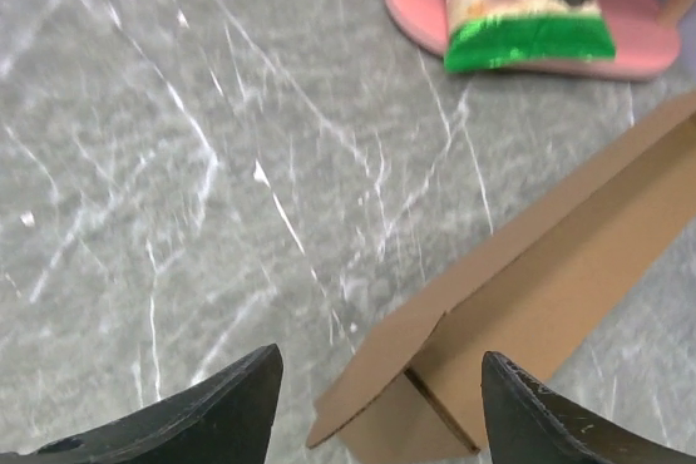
1. If the gripper moves 1.1 in in the direction it points, is it still short of the paper box located at (533, 290), or not?
yes
2. From the tips of the fingers, how far forward along the approach axis is the green snack packet located at (494, 30)?
17.0 in
3. Could you tell me how far to the left or right the paper box located at (533, 290) is from the fingers?
2.6 in right
4. sideways offset the green snack packet located at (494, 30) vs gripper
3.7 in right
